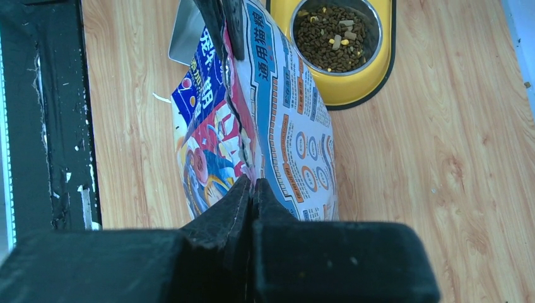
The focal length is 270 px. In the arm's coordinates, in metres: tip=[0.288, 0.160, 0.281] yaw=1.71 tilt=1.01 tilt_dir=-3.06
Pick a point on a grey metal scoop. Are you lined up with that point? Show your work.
Grey metal scoop: at (185, 37)
Where the gripper would land if lowered straight down: (247, 184)
Gap right in the image ≈ -0.097 m
Gap up in the image ≈ 0.229 m
Image right, in the arm's axes = (cos(yaw), sin(yaw)) = (cos(1.71), sin(1.71)) = (-0.139, 0.990)
Image up, in the arm's axes = (-sin(yaw), cos(yaw)) = (-0.990, -0.139)
Move = gap right × image right + gap up × image up = -0.097 × (-0.139, 0.990) + 0.229 × (-0.990, -0.139) = (-0.213, -0.128) m
New position = tip + move = (0.288, 0.160) + (-0.213, -0.128) = (0.075, 0.032) m
Length of the move = √((-0.213)² + (-0.128)²) = 0.249 m
Lined up (within 0.02 m)? 0.249 ≥ 0.02, so no
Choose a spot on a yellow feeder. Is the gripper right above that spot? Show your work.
Yellow feeder: at (353, 95)
Where the gripper would land if lowered straight down: (247, 184)
Gap right in the image ≈ 0.165 m
Gap up in the image ≈ 0.136 m
Image right, in the arm's axes = (cos(yaw), sin(yaw)) = (cos(1.71), sin(1.71)) = (-0.139, 0.990)
Image up, in the arm's axes = (-sin(yaw), cos(yaw)) = (-0.990, -0.139)
Move = gap right × image right + gap up × image up = 0.165 × (-0.139, 0.990) + 0.136 × (-0.990, -0.139) = (-0.158, 0.144) m
New position = tip + move = (0.288, 0.160) + (-0.158, 0.144) = (0.130, 0.304) m
Length of the move = √((-0.158)² + 0.144²) = 0.214 m
Lined up (within 0.02 m)? 0.214 ≥ 0.02, so no
